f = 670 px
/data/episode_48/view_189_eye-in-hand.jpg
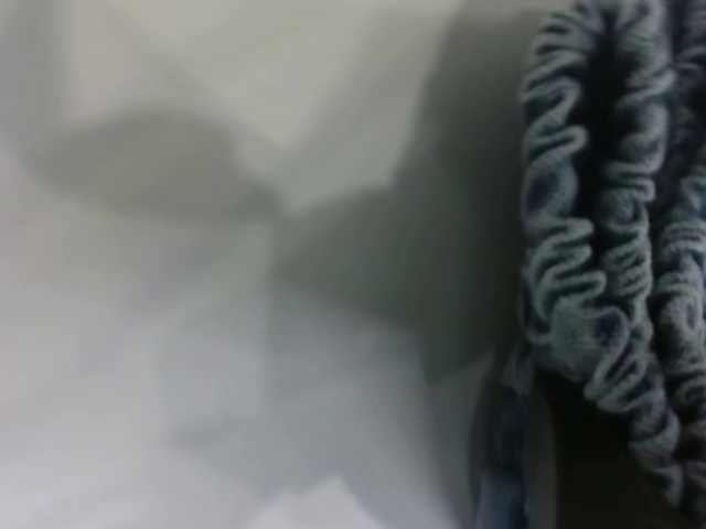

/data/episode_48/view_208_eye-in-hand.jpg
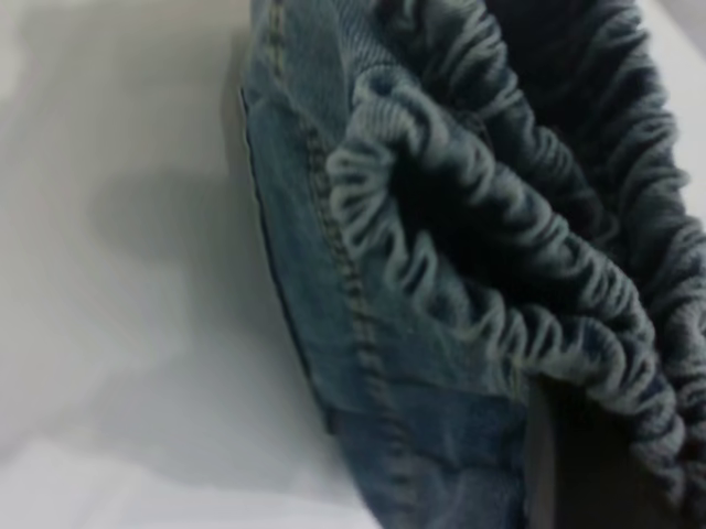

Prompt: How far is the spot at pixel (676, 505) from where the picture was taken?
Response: 10.3 centimetres

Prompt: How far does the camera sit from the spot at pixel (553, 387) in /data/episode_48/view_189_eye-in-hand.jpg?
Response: 12.1 centimetres

